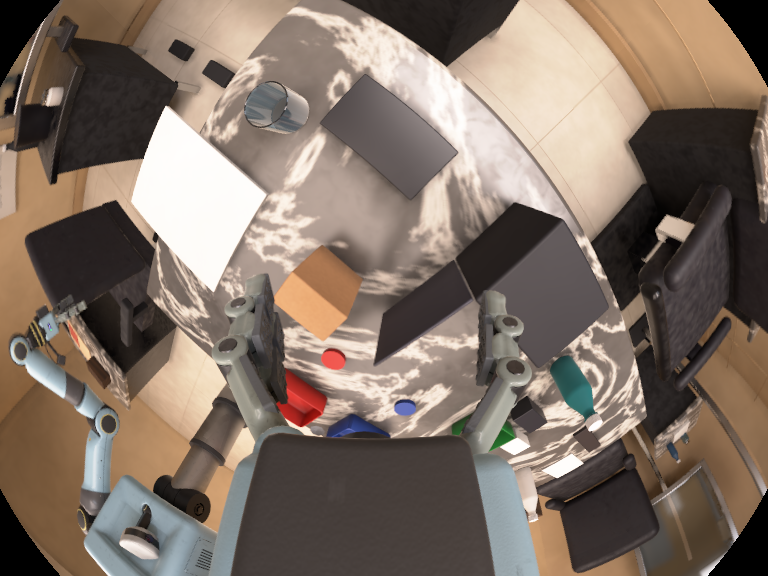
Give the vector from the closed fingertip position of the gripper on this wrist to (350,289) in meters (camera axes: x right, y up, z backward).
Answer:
(-0.040, 0.008, -0.189)

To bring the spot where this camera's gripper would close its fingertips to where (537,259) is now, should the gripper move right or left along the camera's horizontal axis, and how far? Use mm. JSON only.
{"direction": "right", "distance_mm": 149}

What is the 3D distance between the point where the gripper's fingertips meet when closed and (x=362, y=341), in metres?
0.30

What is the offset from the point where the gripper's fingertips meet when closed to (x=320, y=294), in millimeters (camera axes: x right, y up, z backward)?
(-66, 3, -133)

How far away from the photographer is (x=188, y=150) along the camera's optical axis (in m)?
0.30

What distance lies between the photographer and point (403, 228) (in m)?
0.35

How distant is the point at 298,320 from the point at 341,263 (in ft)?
0.37

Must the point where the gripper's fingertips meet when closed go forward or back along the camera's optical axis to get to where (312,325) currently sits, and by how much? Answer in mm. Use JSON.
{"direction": "forward", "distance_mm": 149}

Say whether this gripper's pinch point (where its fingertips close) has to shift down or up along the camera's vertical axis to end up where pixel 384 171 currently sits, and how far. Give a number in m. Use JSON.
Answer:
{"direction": "up", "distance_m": 0.156}

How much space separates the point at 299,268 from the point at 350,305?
0.243 feet

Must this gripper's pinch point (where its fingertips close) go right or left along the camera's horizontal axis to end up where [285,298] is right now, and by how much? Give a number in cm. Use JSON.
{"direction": "left", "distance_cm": 10.8}

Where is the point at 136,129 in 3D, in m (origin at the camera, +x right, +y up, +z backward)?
(-1.173, 0.751, -0.664)

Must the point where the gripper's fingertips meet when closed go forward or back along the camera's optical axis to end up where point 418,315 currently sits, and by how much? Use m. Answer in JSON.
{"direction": "forward", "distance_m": 0.159}

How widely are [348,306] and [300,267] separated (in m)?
0.07

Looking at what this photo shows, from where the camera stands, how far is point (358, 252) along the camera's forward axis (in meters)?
0.37

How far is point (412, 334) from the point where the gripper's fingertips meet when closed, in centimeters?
14.5

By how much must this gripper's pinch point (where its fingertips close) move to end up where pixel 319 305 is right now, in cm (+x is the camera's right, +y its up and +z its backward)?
(-6.8, -0.9, -13.6)

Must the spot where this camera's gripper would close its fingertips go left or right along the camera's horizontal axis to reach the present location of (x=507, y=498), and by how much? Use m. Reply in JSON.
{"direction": "right", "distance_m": 0.029}

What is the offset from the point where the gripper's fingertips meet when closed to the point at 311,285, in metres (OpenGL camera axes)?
(-0.076, 0.013, -0.132)

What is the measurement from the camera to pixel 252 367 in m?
0.07
